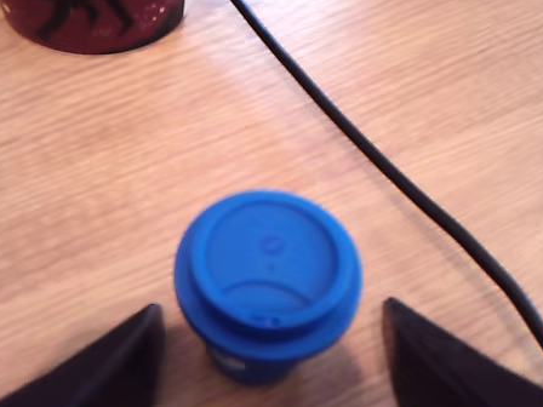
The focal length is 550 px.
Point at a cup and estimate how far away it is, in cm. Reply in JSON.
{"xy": [267, 267], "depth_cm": 10.1}
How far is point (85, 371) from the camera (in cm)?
9.7
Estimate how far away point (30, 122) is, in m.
0.171
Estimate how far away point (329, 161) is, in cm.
17.1
